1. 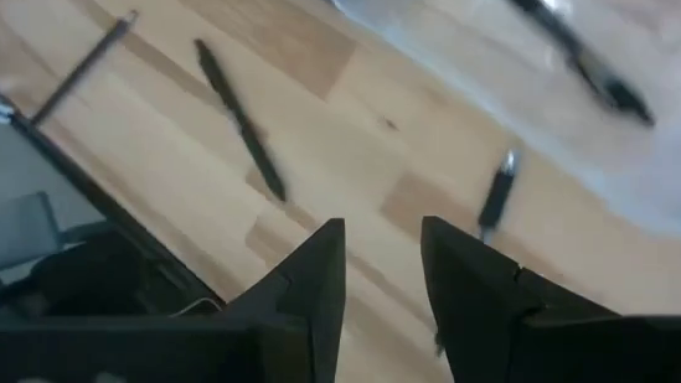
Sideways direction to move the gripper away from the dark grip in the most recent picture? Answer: left
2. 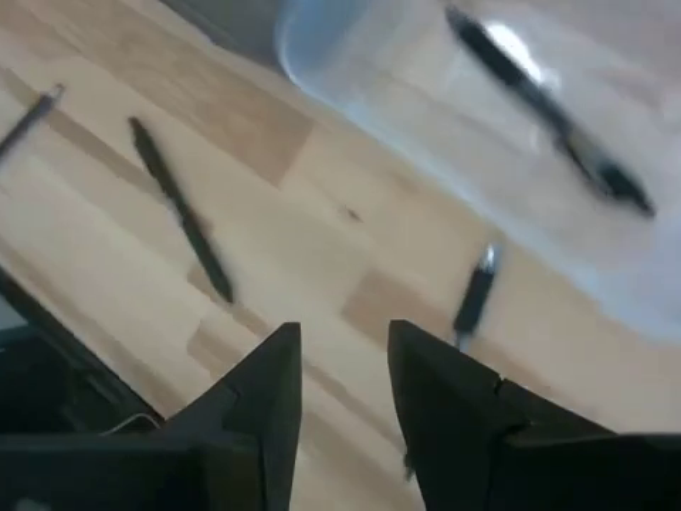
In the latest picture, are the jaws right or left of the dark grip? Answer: left
